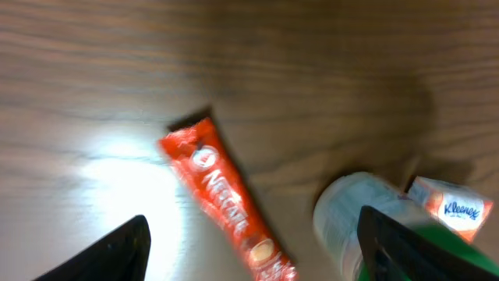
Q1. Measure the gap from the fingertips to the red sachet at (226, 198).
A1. approx. 7.5 centimeters

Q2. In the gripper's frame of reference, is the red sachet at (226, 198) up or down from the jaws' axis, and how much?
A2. 3.5 centimeters down

